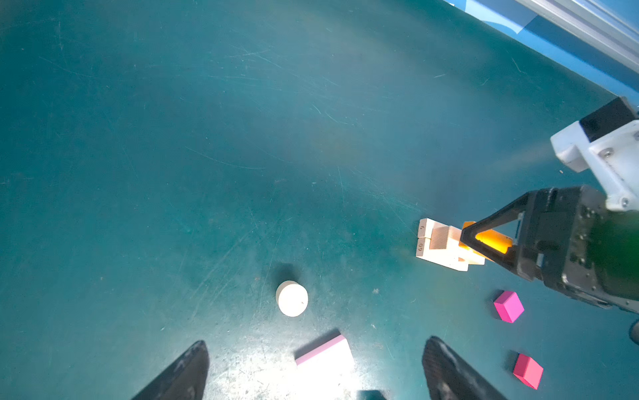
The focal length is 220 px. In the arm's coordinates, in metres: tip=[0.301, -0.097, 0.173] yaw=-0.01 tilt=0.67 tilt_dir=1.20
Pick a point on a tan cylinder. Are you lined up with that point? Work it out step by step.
Tan cylinder: at (292, 299)
Spot straight below the gripper: (274, 296)
Offset right in the image ≈ 0.016 m
Offset up in the image ≈ -0.002 m
Image right, in the arm's axes = (cos(yaw), sin(yaw)) = (cos(-0.01), sin(-0.01)) = (1.000, -0.010)
Image up, in the arm's axes = (-sin(yaw), cos(yaw)) = (0.010, 1.000)
Move = offset right * image right + offset up * image up = 0.016 * (1.000, -0.010) + (-0.002) * (0.010, 1.000) = (0.016, -0.002) m
Goal = tip + move = (0.301, -0.097) + (0.016, -0.002) = (0.317, -0.099) m
Length of the move = sqrt(0.016^2 + (-0.002)^2) = 0.016 m
Lined up (within 0.02 m)? 0.016 < 0.02, so yes
